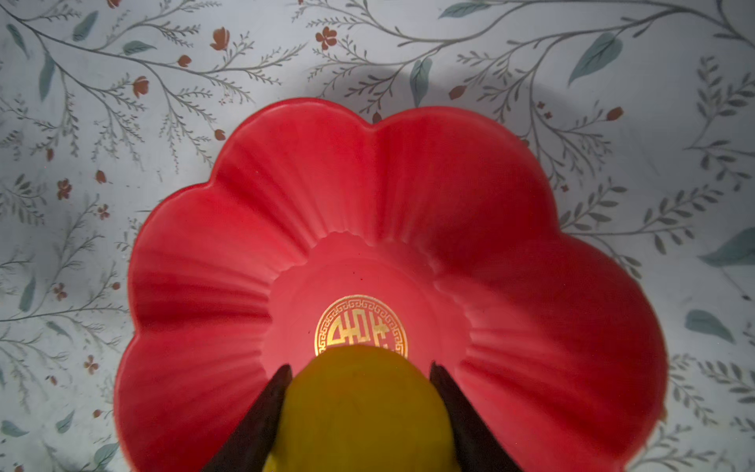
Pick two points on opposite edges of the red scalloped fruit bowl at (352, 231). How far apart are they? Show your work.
Physical span ≈ 23.5 cm
Opposite edges: (129, 285), (637, 285)
Apparent span = 637 - 129 = 508 px
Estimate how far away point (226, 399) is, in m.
0.169
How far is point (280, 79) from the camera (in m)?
0.182
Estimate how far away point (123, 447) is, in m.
0.142
